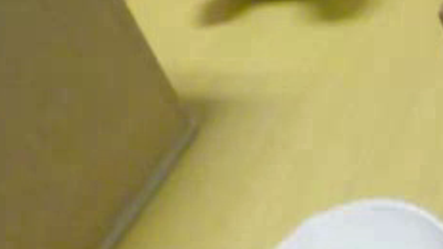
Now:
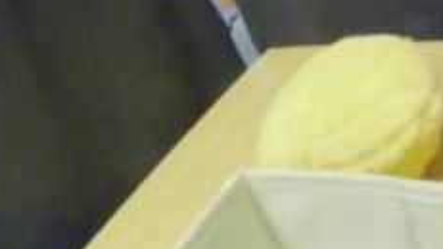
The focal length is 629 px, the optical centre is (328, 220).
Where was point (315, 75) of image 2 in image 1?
out of view
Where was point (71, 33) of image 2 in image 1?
out of view
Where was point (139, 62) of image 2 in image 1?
out of view
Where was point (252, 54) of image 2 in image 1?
out of view
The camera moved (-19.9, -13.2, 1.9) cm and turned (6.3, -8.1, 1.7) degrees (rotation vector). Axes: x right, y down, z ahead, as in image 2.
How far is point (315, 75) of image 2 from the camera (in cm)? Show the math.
Same point in image 1: out of view, so can't triangulate
Depth by eye: about 55.2 cm
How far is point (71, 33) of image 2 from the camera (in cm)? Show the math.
Same point in image 1: out of view, so can't triangulate
Depth by eye: about 71.6 cm
